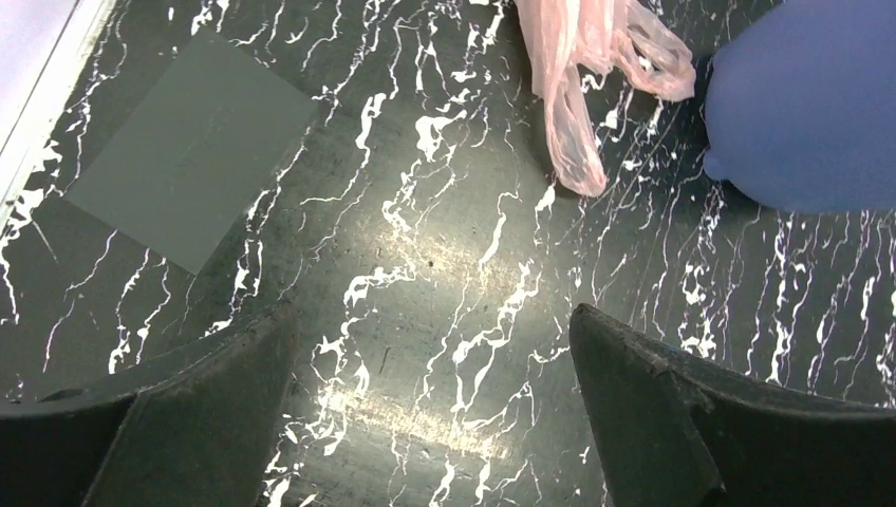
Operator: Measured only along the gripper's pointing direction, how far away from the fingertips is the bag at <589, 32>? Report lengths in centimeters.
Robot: The bag at <589, 32> lies ahead of the gripper tips, along the gripper axis, by 30.3 cm.
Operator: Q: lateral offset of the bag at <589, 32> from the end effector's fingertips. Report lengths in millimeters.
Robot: The left/right displacement of the bag at <589, 32> relative to the tool tip is 126 mm to the right.
